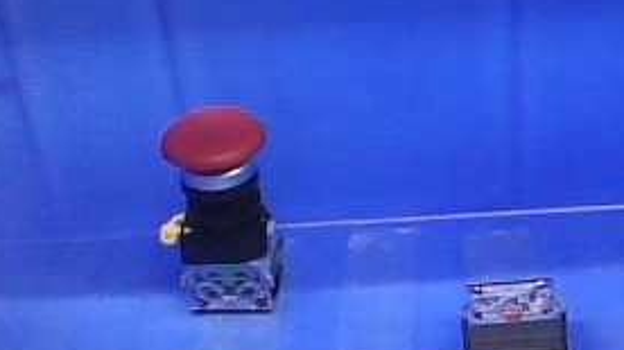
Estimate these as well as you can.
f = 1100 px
**Question:** Would you say the red button at x=211, y=141 is wider than 0.6 inches?
**Answer:** Yes.

**Question:** To get the red button at x=211, y=141 to the horizontal middle of the wrist-camera image, which way does it need to be moved sideways?
**Answer:** Right.

